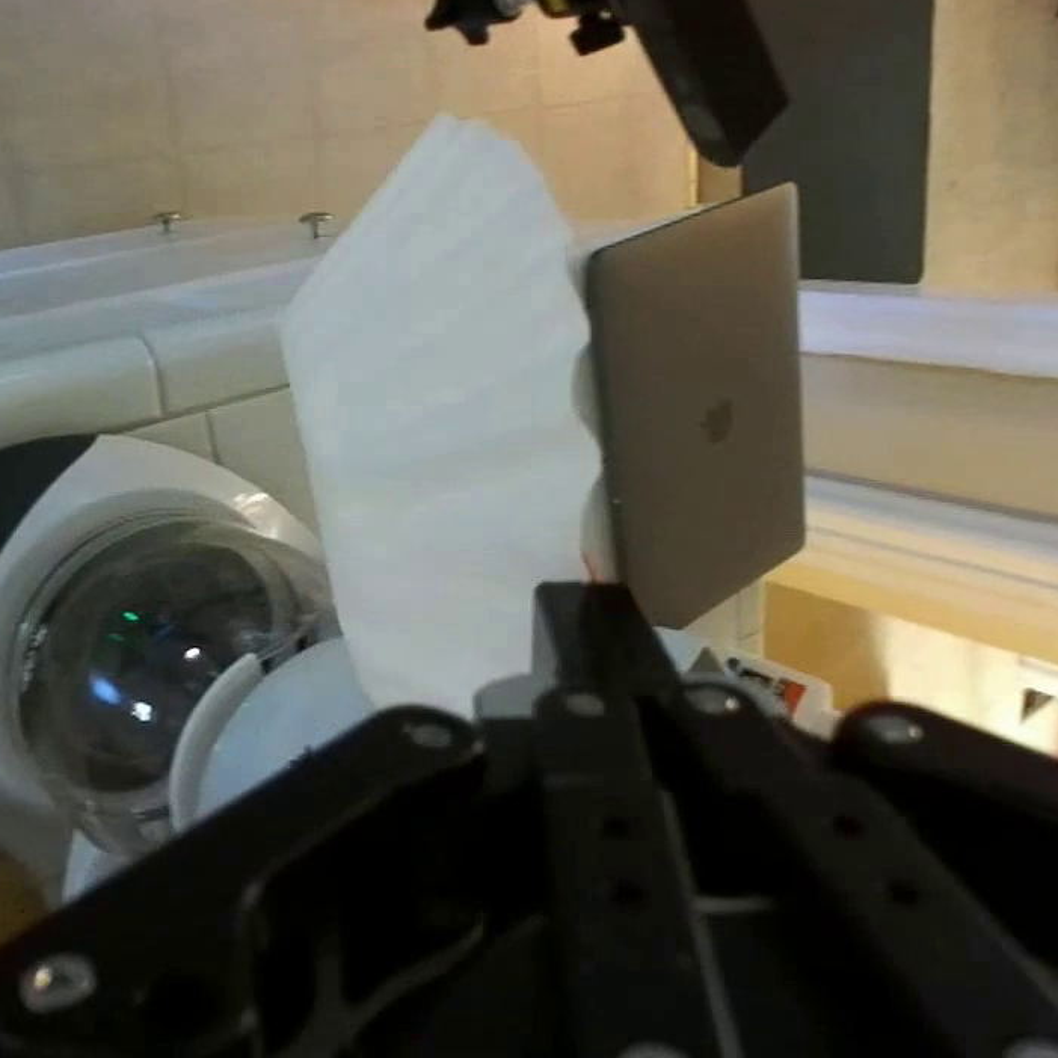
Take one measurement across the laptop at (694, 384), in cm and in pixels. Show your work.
Actual span ≈ 31.4 cm
Edges: (690, 214), (701, 616)
Apparent span = sqrt((701 - 690)^2 + (616 - 214)^2) = 402 px
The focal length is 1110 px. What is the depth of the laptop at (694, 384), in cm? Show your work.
Depth = focal length * actual span / apparent span = 1110 * 31.4 / 402 = 86.7 cm
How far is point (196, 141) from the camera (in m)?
1.47
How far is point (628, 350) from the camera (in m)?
0.77
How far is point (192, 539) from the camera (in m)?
0.48
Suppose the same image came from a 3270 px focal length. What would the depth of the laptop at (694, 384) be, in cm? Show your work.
Depth = focal length * actual span / apparent span = 3270 * 31.4 / 402 = 255.4 cm
